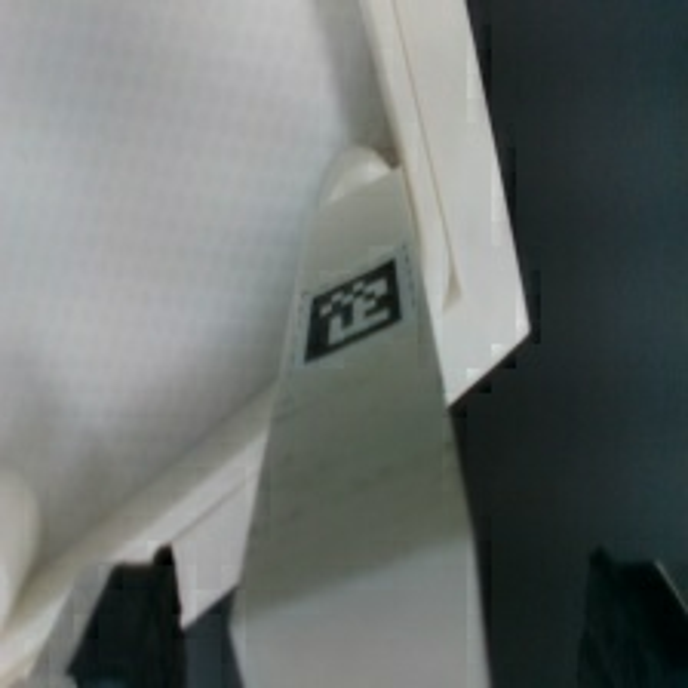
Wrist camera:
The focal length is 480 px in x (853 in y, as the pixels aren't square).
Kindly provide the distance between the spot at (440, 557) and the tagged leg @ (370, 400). approximately 0.023 meters
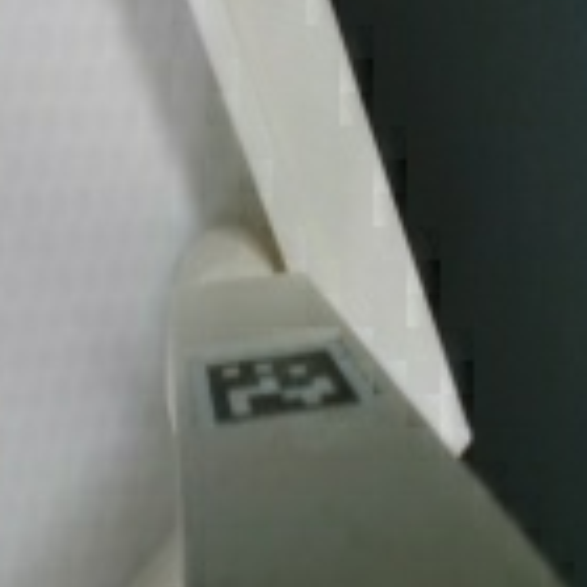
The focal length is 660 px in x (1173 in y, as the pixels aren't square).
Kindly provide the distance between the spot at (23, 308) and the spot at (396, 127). approximately 0.106 meters
